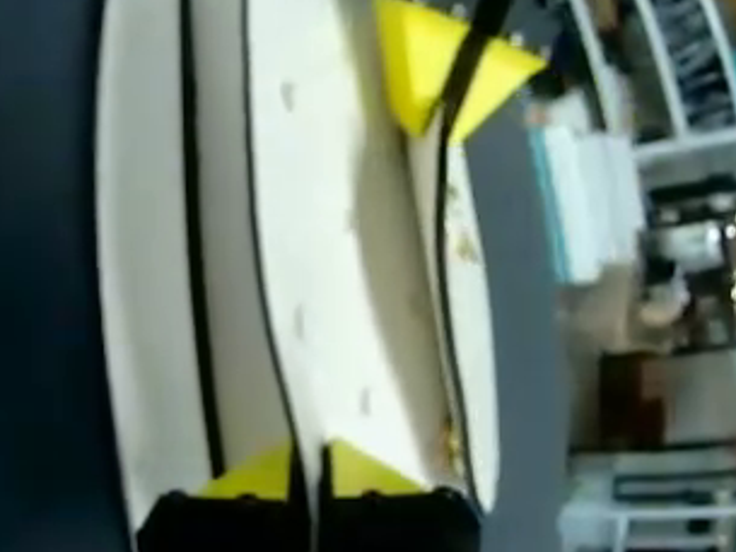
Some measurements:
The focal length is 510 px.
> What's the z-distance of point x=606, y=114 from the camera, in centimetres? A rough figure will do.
236 centimetres
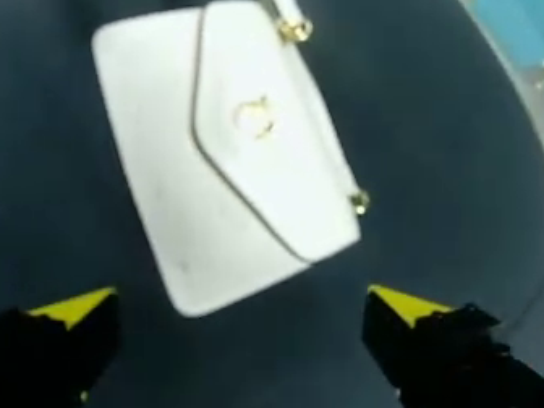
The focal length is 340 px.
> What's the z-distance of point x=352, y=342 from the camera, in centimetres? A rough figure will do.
28 centimetres
